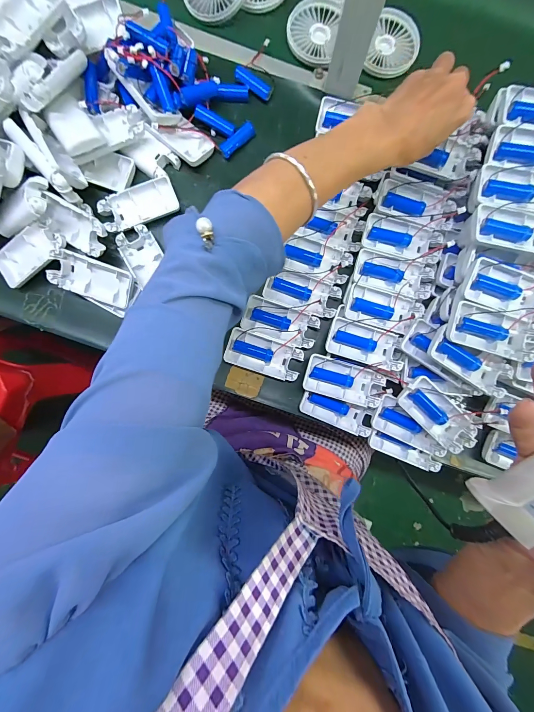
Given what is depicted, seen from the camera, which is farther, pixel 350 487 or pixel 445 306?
pixel 445 306

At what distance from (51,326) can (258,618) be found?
0.388 meters

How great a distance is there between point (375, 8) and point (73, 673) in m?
0.504

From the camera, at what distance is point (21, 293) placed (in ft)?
1.197

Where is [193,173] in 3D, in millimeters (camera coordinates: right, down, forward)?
(-96, -240, 379)

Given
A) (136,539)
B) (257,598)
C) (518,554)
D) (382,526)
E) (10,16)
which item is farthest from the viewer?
(382,526)

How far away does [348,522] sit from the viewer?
20.4cm

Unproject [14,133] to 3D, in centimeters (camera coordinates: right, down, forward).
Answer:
(-26.8, -23.6, 30.6)

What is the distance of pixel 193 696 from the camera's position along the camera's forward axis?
11.5 centimetres

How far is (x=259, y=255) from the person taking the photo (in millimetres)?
217

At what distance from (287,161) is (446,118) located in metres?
0.174

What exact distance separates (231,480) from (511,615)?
236 millimetres

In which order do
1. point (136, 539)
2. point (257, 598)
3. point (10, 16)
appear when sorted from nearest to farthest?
point (136, 539), point (257, 598), point (10, 16)

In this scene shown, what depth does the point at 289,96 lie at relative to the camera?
1.219 feet

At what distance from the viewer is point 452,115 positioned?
26.7 cm

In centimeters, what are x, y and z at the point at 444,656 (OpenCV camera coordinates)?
(11.0, 18.5, 17.8)

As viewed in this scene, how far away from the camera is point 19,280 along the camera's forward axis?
35.2 cm

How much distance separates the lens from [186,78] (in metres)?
0.338

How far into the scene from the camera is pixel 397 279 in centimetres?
35.0

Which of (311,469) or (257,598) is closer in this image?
(257,598)

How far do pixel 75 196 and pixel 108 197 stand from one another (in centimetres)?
3.5

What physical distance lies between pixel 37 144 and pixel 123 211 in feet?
0.314

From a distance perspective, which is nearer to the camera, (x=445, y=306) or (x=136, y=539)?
(x=136, y=539)
